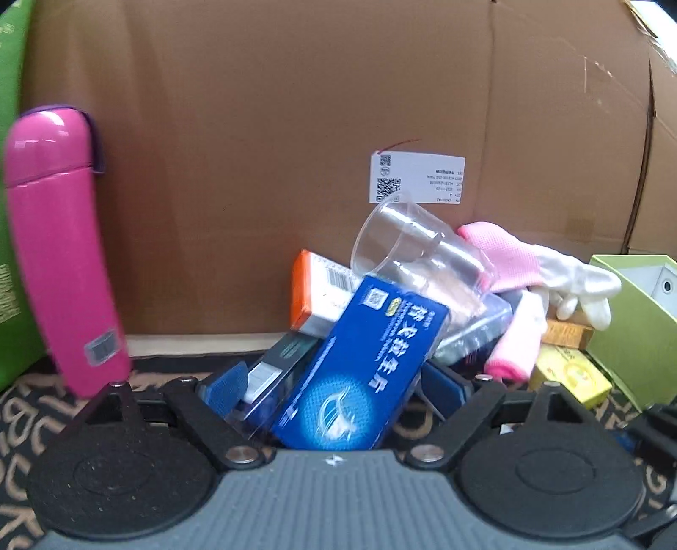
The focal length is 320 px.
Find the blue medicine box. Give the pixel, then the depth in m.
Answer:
[360,372], 0.159 m

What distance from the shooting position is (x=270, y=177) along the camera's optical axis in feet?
0.679

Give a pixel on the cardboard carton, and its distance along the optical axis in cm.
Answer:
(296,127), 19.2 cm

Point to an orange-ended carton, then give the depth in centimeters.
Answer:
(312, 292), 20.0 centimeters

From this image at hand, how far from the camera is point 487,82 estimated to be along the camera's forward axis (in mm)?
191

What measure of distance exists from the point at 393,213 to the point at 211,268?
144mm

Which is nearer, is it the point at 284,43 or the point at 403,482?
the point at 403,482

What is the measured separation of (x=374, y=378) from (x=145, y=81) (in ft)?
0.797

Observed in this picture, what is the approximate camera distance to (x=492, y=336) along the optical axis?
7.53 inches

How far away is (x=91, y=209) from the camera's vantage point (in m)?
0.154

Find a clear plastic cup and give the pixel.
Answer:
(406, 249)

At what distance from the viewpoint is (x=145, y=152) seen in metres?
0.178

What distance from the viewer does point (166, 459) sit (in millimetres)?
53

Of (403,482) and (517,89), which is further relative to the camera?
(517,89)

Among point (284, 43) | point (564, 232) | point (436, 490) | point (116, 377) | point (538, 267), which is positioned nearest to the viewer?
point (436, 490)

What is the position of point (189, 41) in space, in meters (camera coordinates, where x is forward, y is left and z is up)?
(0.145, 0.098, 0.167)

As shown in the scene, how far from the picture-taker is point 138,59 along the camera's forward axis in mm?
142

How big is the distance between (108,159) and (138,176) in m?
0.031

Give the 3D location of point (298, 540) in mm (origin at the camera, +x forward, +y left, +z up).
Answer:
(37, 6, -40)

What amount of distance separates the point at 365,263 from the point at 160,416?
0.147 m

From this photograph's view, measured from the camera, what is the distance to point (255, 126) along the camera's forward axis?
0.187 meters
